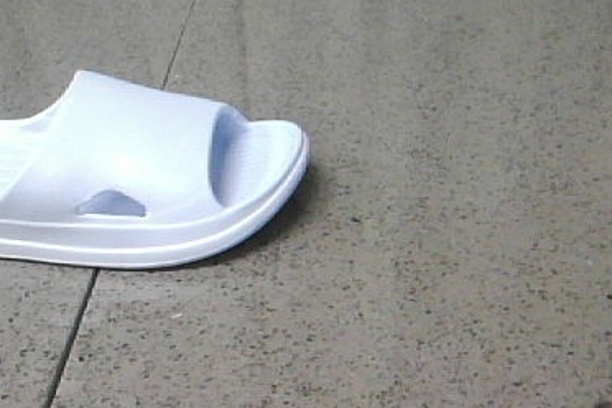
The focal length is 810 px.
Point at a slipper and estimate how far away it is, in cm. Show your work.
Pixel: (130, 176)
Edge pixels: (58, 263), (76, 74)
Size in the image = √((76 − 58)² + (263 − 74)²) = 190 px
Actual size ≈ 9.4 cm
Depth = focal length × actual size ÷ size in the image = 810 × 9.4 ÷ 190 = 40.1 cm
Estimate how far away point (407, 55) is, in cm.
55.5
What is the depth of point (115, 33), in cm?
58.5
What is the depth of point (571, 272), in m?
0.380
